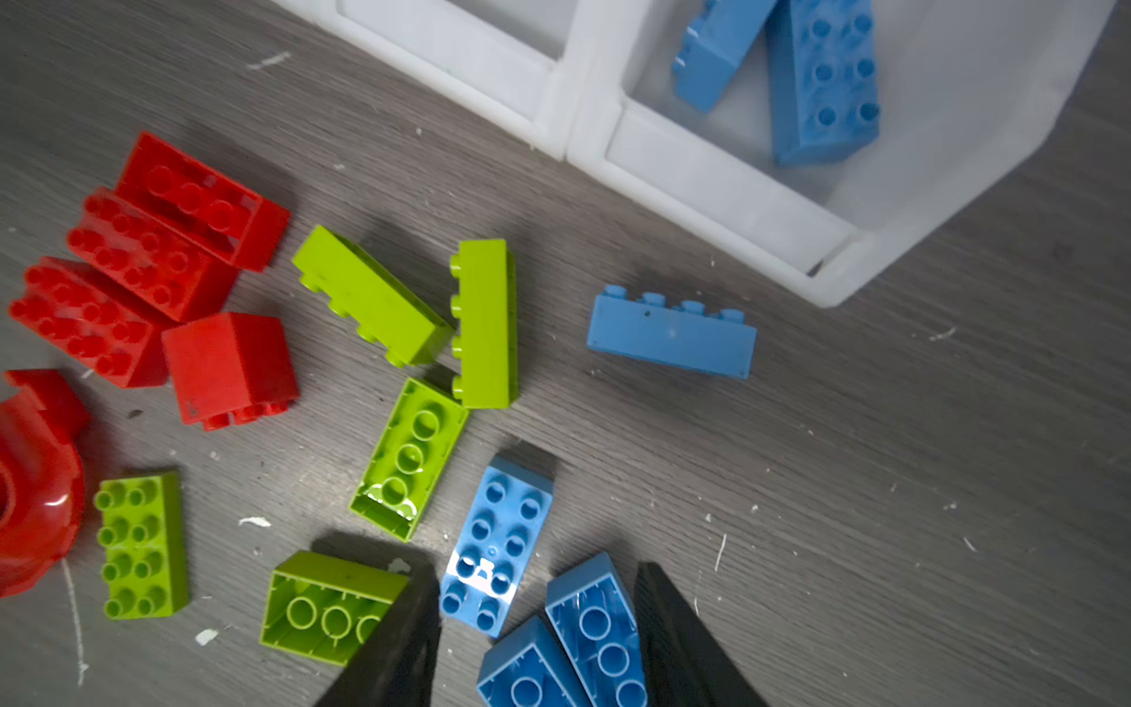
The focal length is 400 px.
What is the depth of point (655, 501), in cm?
18.7
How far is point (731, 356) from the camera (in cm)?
15.4
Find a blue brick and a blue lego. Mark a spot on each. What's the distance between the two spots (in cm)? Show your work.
Blue brick: pixel (681, 337), depth ≈ 15.5 cm
Blue lego: pixel (512, 502), depth ≈ 17.2 cm
Gap across the image ≈ 9.4 cm
Depth gap = 17.2 - 15.5 = 1.7 cm
Total distance = √(gap across the image² + depth gap²) = √(9.4² + 1.7²) = 9.6 cm
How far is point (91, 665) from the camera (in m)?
0.204
